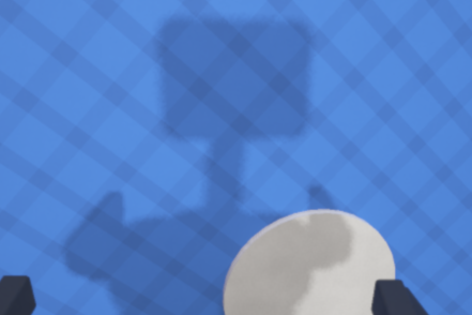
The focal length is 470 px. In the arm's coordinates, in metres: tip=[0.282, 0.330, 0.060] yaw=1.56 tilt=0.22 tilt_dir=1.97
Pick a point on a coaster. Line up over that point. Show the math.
Coaster: pixel (306, 286)
Spot straight below the gripper: (177, 144)
Error right in the picture ≈ 0.061 m
Error up in the picture ≈ -0.077 m
Picture right, in the arm's axes = (cos(yaw), sin(yaw)) = (cos(1.56), sin(1.56)) = (0.011, 1.000)
Picture up, in the arm's axes = (-sin(yaw), cos(yaw)) = (-1.000, 0.011)
Move = error right · picture right + error up · picture up = 0.061 · (0.011, 1.000) + (-0.077) · (-1.000, 0.011) = (0.078, 0.060) m
Target = tip + move = (0.282, 0.330) + (0.078, 0.060) = (0.360, 0.390) m
Distance to move = √(0.078² + 0.060²) = 0.098 m
Lined up to begin with (within 0.02 m)? 0.098 ≥ 0.02, so no
